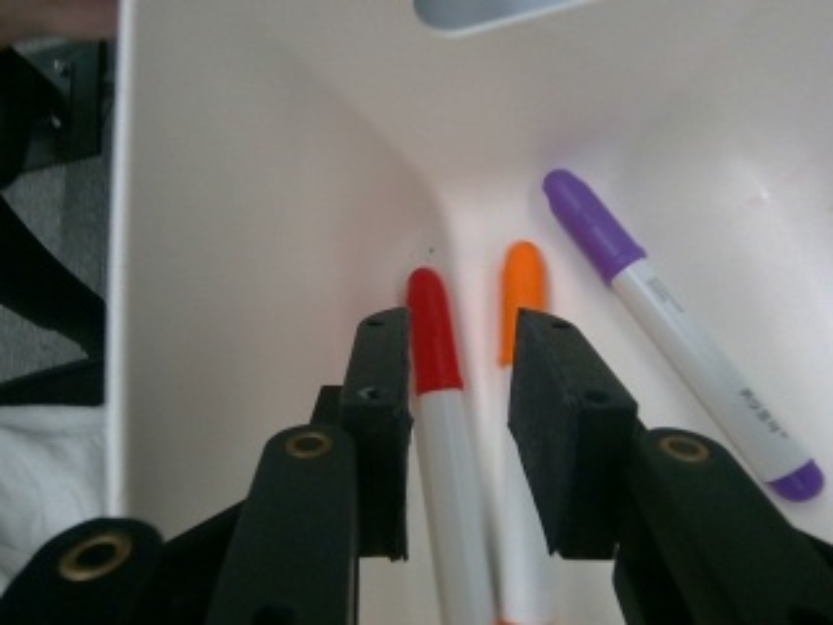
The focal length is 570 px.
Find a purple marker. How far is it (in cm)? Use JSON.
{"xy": [675, 345], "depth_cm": 18.7}
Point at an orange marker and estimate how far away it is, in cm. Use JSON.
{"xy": [521, 279], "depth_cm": 20.4}
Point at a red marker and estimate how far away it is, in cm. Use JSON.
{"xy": [436, 352], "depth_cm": 19.7}
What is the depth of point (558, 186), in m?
0.210
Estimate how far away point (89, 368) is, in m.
0.455
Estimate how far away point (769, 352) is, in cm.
19.2
